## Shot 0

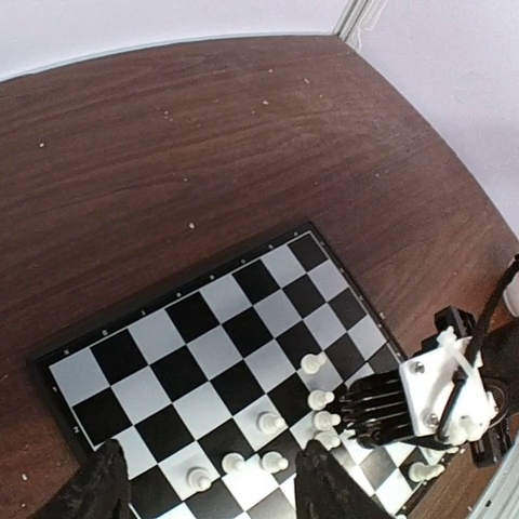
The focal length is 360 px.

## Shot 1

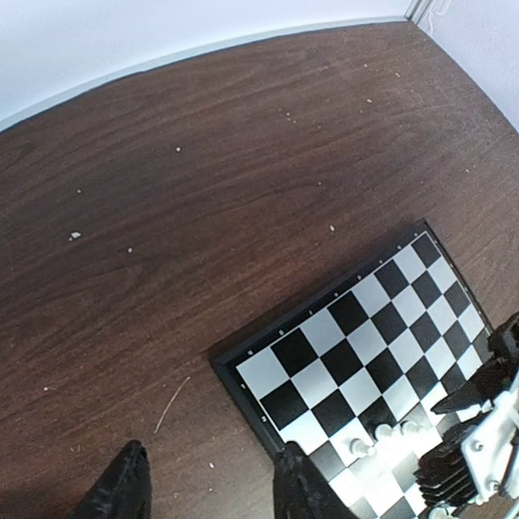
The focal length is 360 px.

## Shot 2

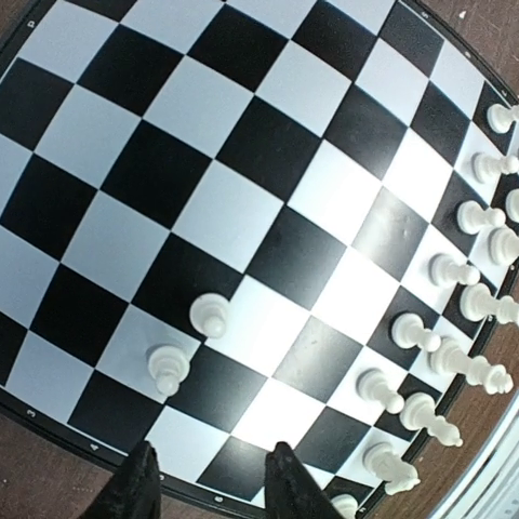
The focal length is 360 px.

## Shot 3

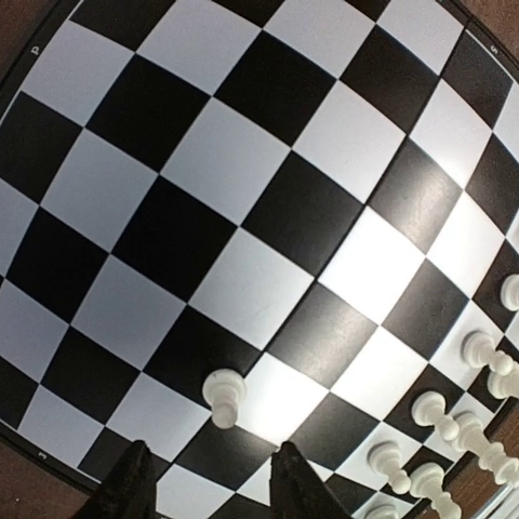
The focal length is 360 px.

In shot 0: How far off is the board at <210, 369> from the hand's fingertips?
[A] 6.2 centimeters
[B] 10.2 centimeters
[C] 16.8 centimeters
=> C
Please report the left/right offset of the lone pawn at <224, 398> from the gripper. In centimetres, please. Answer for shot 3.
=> Right: 0.4 centimeters
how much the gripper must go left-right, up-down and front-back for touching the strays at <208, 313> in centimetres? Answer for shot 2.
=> Left: 0.2 centimeters; up: 1.7 centimeters; forward: 5.3 centimeters
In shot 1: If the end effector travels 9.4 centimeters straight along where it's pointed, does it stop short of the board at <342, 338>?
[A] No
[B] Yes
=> B
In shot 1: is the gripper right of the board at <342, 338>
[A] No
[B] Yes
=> A
